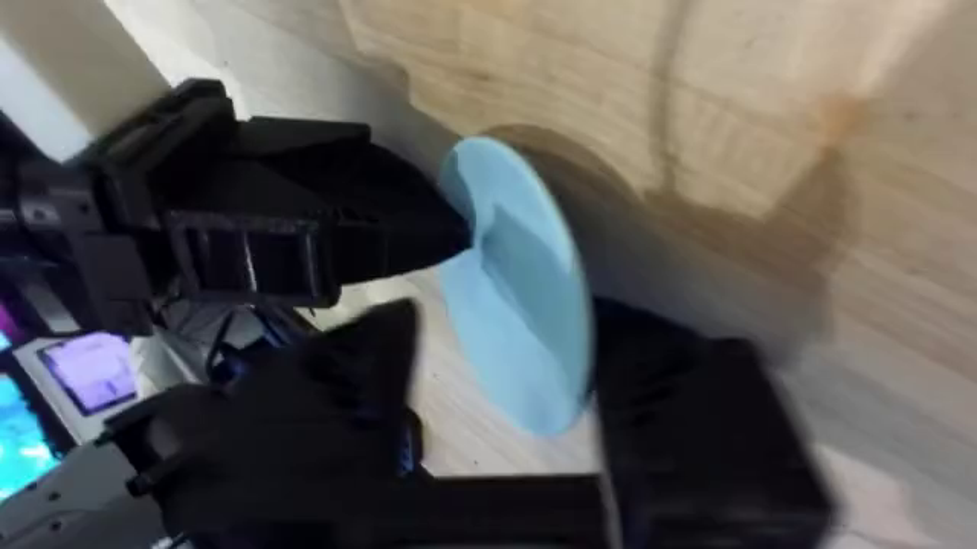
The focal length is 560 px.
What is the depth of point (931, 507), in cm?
16.6
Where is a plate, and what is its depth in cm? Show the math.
Pixel: (519, 305)
Opposite edges: (469, 138), (559, 432)
Size in pixels = √((559 - 469)² + (432 - 138)²) = 307 px
Real size ≈ 11.0 cm
Distance from the camera = focal length × real size / size in pixels = 560 × 11.0 / 307 = 20.1 cm
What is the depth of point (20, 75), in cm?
16.8
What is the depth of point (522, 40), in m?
0.180
